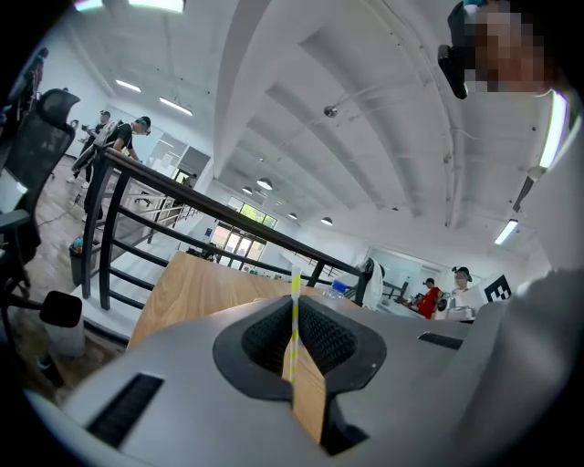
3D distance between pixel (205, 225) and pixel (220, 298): 7.481m.
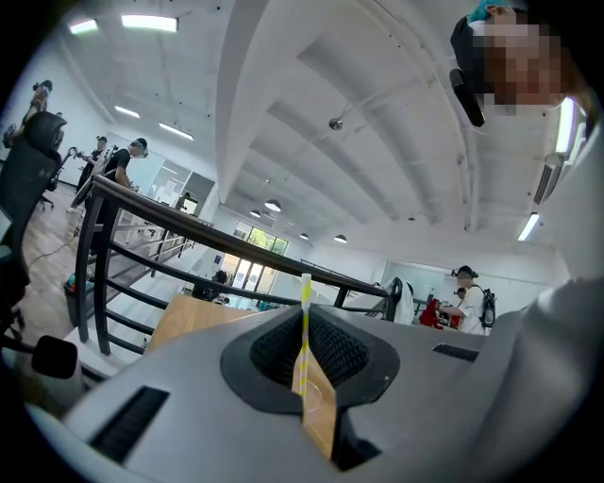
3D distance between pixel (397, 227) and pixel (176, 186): 8.375m.
